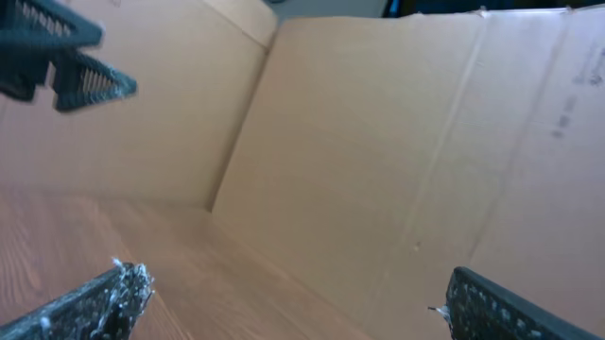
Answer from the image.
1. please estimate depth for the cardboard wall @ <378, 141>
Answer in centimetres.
Looks like 76.5 centimetres.
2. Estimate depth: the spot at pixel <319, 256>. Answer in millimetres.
807 millimetres, roughly.
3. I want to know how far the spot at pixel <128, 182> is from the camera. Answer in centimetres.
Estimated at 95.0 centimetres.
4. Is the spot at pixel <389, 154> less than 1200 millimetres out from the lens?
yes
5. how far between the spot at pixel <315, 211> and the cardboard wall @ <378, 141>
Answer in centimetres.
25.3 centimetres or so.
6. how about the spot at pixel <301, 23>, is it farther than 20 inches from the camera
yes
